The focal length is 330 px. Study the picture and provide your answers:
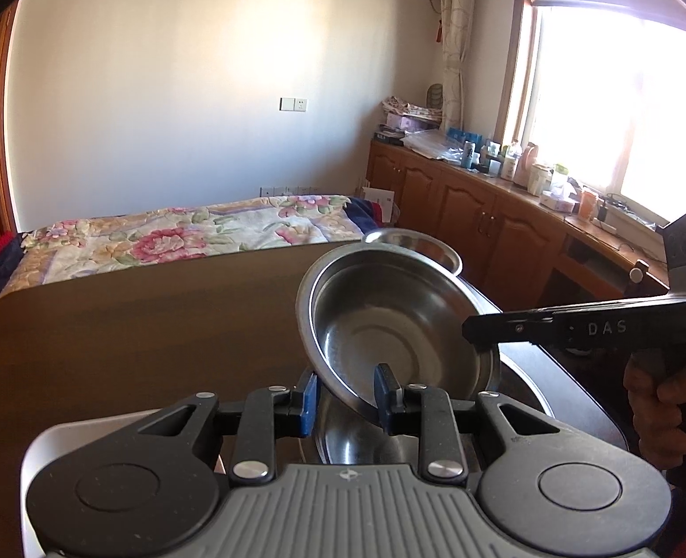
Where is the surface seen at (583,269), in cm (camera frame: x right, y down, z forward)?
(91.8, -4.9, 101.6)

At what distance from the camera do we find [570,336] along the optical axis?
13.6 centimetres

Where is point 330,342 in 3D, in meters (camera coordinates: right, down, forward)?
(-0.007, 0.037, 0.192)

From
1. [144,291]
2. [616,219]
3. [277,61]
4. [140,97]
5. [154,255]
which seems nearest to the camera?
[144,291]

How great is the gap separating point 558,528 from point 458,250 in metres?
1.713

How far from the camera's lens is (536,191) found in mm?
1341

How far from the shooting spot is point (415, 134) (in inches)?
72.50

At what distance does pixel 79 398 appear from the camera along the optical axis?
0.667 ft

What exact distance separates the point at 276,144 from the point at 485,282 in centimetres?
152.8

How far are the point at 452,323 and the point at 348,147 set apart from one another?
7.317 feet

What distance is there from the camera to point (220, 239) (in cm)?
108.9

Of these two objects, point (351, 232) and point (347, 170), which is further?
point (347, 170)

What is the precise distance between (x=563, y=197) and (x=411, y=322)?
4.558 ft

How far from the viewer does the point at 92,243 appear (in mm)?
948

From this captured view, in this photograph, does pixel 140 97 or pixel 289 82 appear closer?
pixel 140 97

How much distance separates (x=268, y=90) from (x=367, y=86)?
694 millimetres

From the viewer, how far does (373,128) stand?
221.3 centimetres

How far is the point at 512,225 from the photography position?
1309 mm

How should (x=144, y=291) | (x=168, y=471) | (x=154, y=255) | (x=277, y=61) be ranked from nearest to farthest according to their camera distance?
(x=168, y=471), (x=144, y=291), (x=154, y=255), (x=277, y=61)

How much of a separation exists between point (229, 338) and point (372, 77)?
2271 millimetres

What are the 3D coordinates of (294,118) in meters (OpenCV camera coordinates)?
(-0.322, -1.050, 1.962)

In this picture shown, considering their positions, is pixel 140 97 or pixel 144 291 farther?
pixel 140 97

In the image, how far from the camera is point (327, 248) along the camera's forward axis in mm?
486
